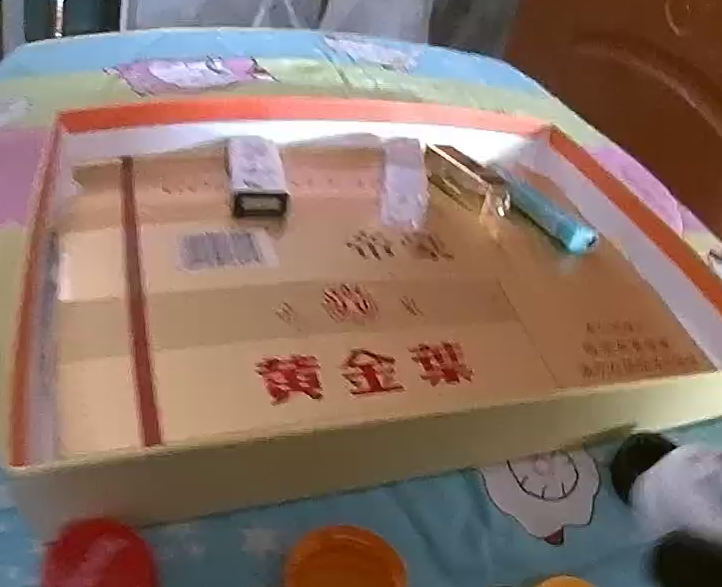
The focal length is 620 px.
Is the spot at pixel (622, 410) in excess of 7.9 cm from the lens? -> Yes
Next: depth of the spot at pixel (90, 186) minus depth of the spot at pixel (308, 321). I need it in centimeters. Reply in plain English. -> 6.3 cm, approximately.
Determine the distance from the spot at pixel (218, 583) to the spot at pixel (622, 410). I need it in centimeters. Reply in plain English. -> The distance is about 14.0 cm.
What's the distance from my viewpoint to the spot at pixel (202, 393), in centimeters? Reply in plain English. -> It's 18.6 cm away.
Tell me the depth offset from the spot at pixel (218, 583) to the spot at pixel (157, 286). I need it in centimeters. Reply in plain English. -> The gap is 7.7 cm.
